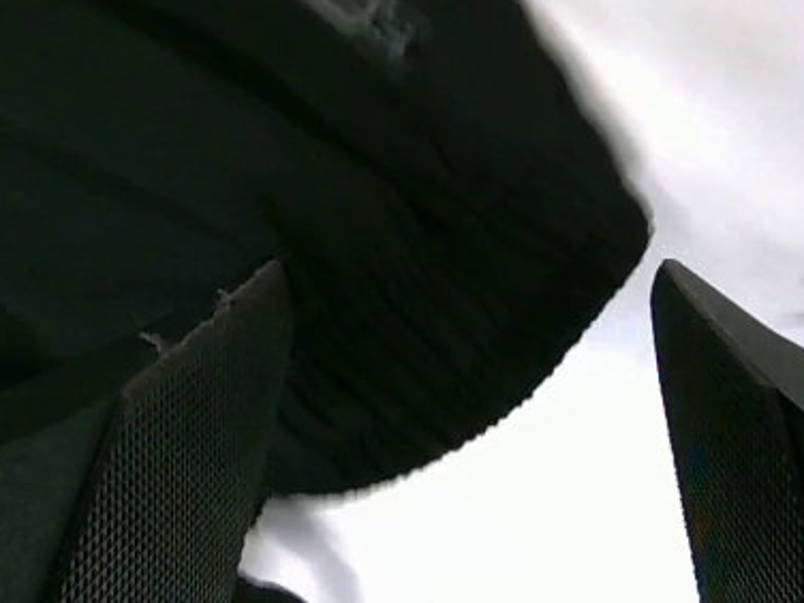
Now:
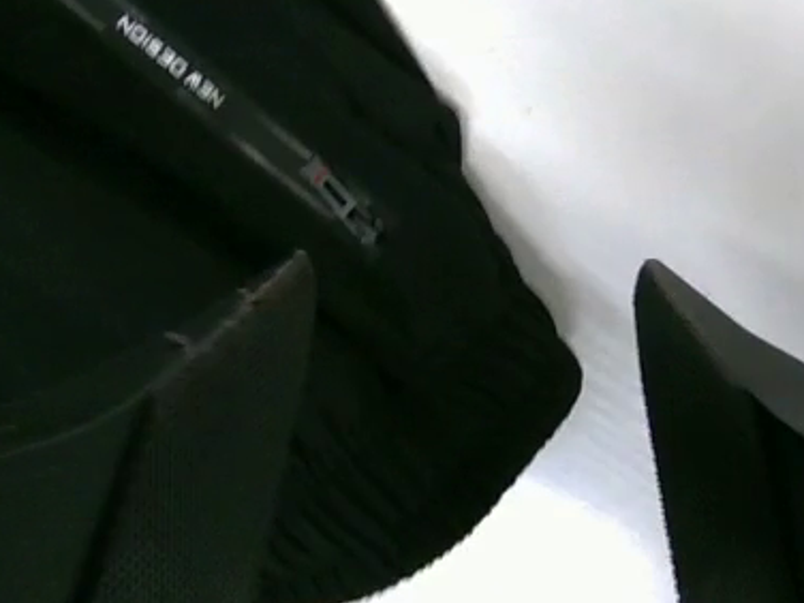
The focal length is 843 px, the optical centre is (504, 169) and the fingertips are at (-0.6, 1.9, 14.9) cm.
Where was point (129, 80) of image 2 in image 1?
out of view
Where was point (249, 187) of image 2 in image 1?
out of view
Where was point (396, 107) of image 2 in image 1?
out of view
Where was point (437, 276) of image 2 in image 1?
[476, 100]
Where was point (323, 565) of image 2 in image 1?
[350, 442]
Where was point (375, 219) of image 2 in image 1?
[404, 23]
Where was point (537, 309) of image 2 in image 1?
[597, 146]
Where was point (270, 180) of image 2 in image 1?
out of view
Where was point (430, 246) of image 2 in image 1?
[469, 63]
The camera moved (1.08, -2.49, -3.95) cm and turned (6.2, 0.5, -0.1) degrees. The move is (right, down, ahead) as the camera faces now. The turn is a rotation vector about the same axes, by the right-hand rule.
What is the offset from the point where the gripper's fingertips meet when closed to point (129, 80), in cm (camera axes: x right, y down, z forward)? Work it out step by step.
Same point in image 1: out of view, so can't triangulate
Depth by eye ≈ 21.8 cm
Right of the camera = (x − centre x) × depth / focal length = (129 − 504) × 21.8 / 843 = -9.7 cm
Down from the camera = (y − centre y) × depth / focal length = (80 − 169) × 21.8 / 843 = -2.3 cm
From the fingertips = (right, down, depth) − fingertips = (-9.7, -2.3, 21.8) − (-0.6, 1.9, 14.9) = (-9.1, -4.2, 6.9) cm
Between the fingers? no
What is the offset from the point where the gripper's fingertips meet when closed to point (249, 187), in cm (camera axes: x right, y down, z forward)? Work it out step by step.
Same point in image 1: out of view, so can't triangulate
Depth by eye ≈ 22.2 cm
Right of the camera = (x − centre x) × depth / focal length = (249 − 504) × 22.2 / 843 = -6.7 cm
Down from the camera = (y − centre y) × depth / focal length = (187 − 169) × 22.2 / 843 = 0.5 cm
From the fingertips = (right, down, depth) − fingertips = (-6.7, 0.5, 22.2) − (-0.6, 1.9, 14.9) = (-6.1, -1.4, 7.3) cm
Between the fingers? no
